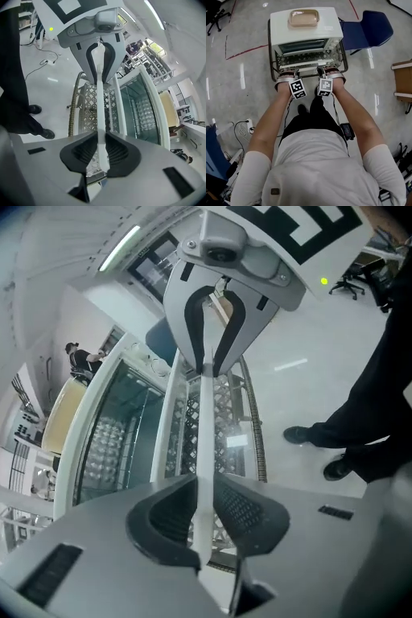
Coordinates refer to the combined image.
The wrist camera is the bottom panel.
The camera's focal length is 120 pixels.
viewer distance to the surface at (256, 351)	1.232 metres
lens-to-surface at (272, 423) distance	0.908 metres
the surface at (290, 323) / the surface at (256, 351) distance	0.660 metres
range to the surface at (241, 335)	0.105 metres
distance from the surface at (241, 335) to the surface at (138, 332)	3.453 metres
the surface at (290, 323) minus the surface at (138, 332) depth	-1.313 metres
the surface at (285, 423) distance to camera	0.862 metres
